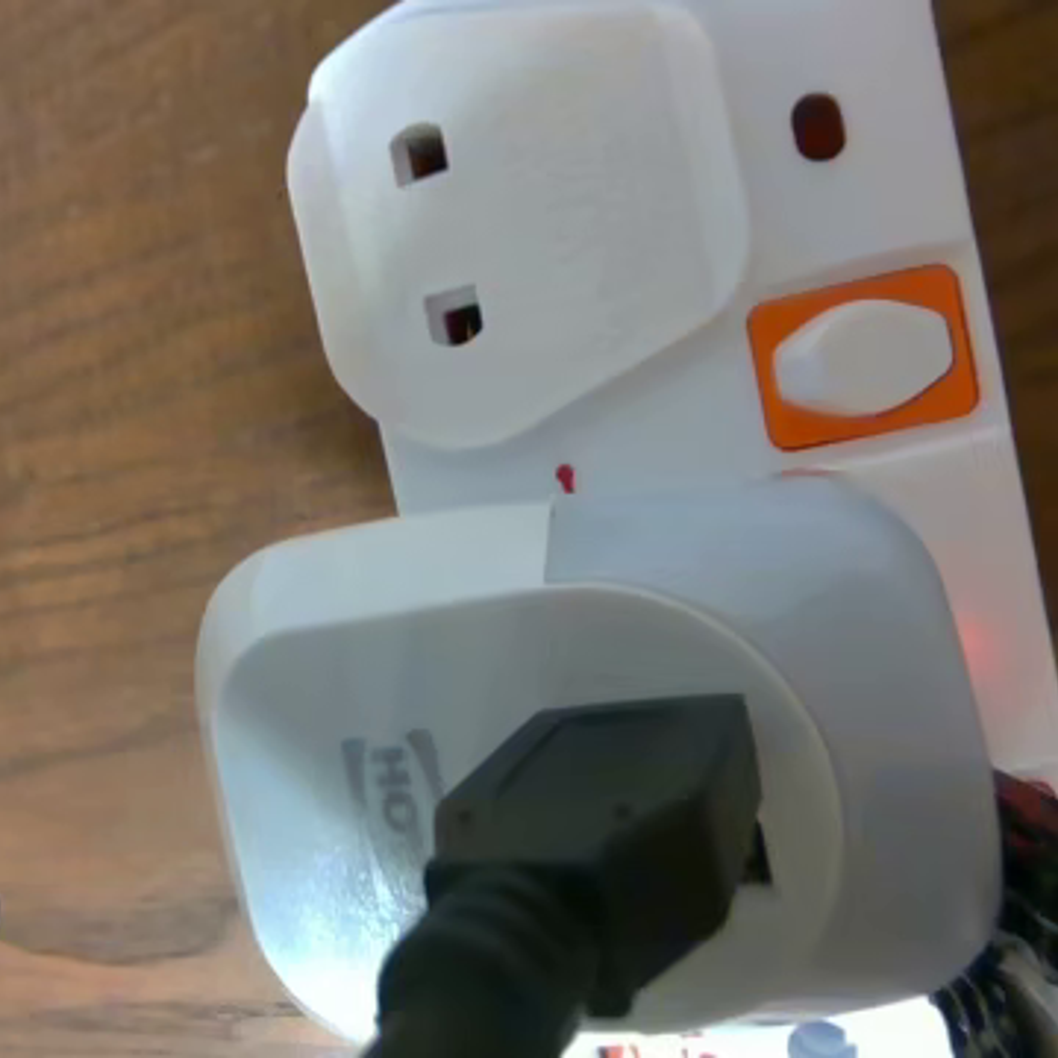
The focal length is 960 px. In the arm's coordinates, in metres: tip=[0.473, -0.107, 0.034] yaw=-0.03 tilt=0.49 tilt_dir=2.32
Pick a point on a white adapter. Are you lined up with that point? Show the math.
White adapter: at (630, 195)
Where the gripper would land: (394, 874)
Offset right in the image ≈ 0.020 m
Offset up in the image ≈ 0.068 m
Image right, in the arm's axes = (cos(yaw), sin(yaw)) = (cos(-0.03), sin(-0.03)) = (1.000, -0.030)
Image up, in the arm's axes = (-sin(yaw), cos(yaw)) = (0.030, 1.000)
Move = offset right · image right + offset up · image up = 0.020 · (1.000, -0.030) + 0.068 · (0.030, 1.000) = (0.022, 0.067) m
New position = tip + move = (0.473, -0.107) + (0.022, 0.067) = (0.495, -0.040) m
Length of the move = √(0.022² + 0.067²) = 0.071 m
Lined up (within 0.02 m)? 0.071 ≥ 0.02, so no
